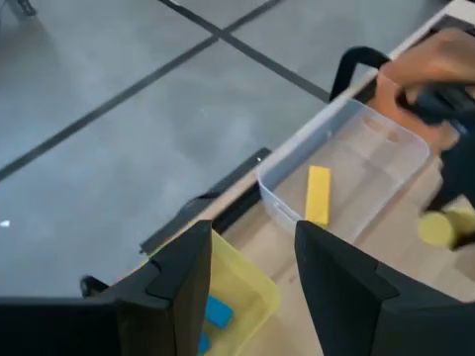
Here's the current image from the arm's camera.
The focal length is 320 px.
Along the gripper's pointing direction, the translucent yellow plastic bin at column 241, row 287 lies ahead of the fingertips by 24 cm.
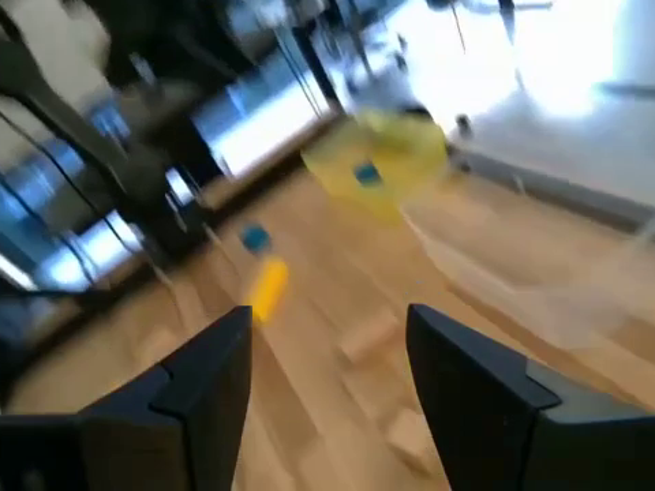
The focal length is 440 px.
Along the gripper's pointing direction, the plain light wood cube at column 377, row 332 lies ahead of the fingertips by 27 cm.
